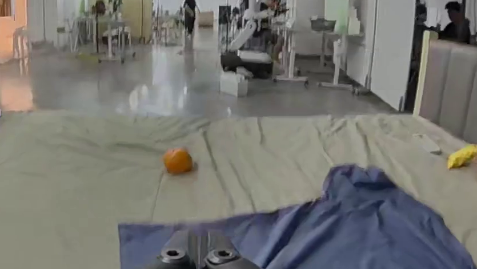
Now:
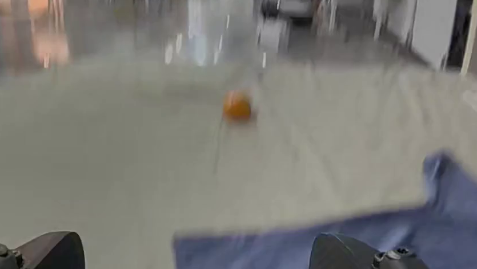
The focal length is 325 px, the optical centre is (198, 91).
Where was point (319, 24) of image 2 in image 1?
[279, 72]
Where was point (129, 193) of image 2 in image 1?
[66, 242]
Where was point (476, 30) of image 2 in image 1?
[425, 73]
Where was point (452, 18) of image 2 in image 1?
[408, 61]
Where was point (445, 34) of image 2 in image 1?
[402, 78]
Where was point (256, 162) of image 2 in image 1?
[190, 214]
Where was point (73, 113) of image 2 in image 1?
[22, 164]
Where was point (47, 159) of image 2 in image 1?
out of view
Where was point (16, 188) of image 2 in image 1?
out of view
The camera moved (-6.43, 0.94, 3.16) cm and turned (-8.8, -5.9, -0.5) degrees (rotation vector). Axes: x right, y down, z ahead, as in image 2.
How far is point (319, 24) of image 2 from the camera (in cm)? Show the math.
Same point in image 1: (279, 72)
Lens distortion: too large to triangulate
Depth by eye ~ 431.2 cm
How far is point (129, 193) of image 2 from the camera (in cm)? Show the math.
Same point in image 1: (66, 242)
Lens distortion: too large to triangulate
Depth by eye ~ 54.2 cm
